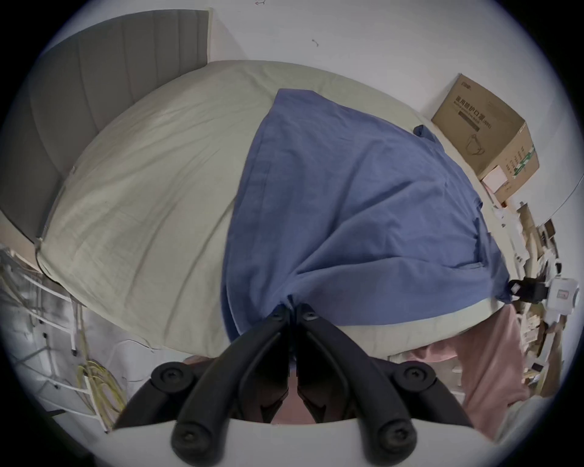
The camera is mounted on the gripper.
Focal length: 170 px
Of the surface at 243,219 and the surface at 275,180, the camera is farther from the surface at 275,180.
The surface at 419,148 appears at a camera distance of 0.33 metres.
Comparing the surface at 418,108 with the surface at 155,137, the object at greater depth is the surface at 418,108.
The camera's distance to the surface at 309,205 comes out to 0.18 metres.
